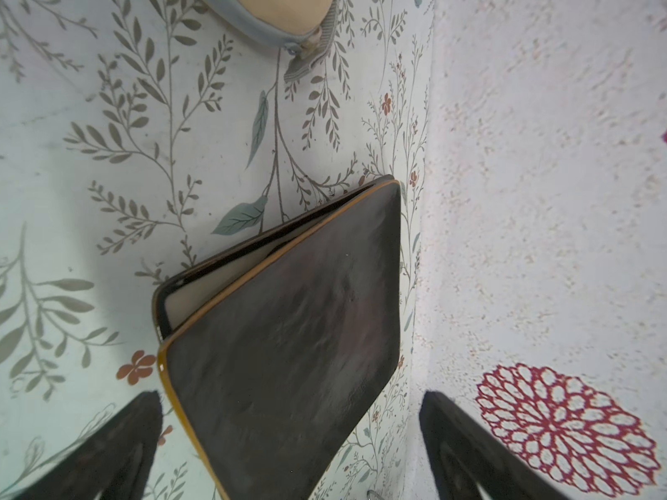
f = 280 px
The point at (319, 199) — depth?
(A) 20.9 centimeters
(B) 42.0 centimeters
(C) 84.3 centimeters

A

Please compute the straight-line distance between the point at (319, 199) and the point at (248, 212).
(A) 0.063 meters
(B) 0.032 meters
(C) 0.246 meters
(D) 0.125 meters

A

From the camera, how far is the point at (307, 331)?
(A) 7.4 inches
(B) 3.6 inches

A

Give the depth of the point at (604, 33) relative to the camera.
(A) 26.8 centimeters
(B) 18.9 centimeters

A

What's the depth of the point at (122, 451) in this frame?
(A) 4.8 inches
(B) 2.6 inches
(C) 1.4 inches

B

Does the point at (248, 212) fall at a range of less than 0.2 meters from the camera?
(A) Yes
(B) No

A

